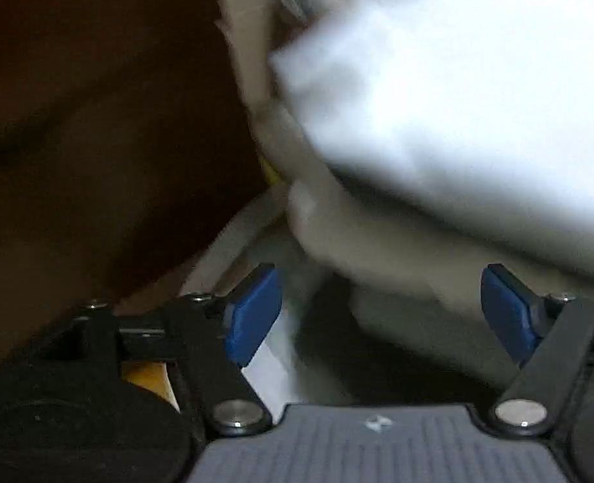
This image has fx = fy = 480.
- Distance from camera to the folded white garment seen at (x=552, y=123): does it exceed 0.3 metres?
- no
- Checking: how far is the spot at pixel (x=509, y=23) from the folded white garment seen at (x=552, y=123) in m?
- 0.072 metres
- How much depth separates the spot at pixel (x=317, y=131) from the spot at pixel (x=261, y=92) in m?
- 0.464 metres
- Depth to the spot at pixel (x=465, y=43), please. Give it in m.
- 0.183 metres
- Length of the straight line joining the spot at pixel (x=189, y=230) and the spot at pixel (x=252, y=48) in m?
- 0.271 metres
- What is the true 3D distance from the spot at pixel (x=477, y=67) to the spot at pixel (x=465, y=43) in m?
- 0.020 metres
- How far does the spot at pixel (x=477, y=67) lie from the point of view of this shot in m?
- 0.171 metres
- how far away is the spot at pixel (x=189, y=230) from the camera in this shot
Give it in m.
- 0.440 metres
